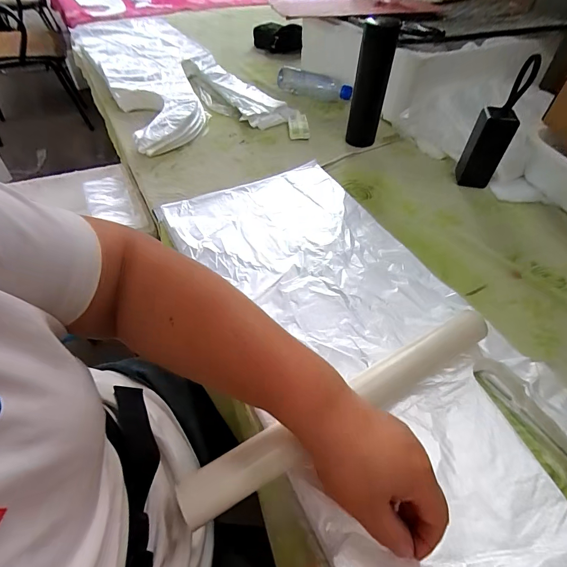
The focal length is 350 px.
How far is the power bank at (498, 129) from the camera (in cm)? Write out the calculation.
Edges: (532, 54), (466, 186)
Physical span ≈ 25.2 cm
Apparent span = √((532 - 466)² + (186 - 54)²) = 148 px
Distance from the camera = focal length × physical span / apparent span = 350 × 25.2 / 148 = 59.6 cm
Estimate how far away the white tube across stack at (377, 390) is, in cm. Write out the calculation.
Edges: (180, 511), (484, 322)
Physical span ≈ 36.1 cm
Apparent span = √((484 - 180)² + (511 - 322)²) = 358 px
Distance from the camera = focal length × physical span / apparent span = 350 × 36.1 / 358 = 35.3 cm
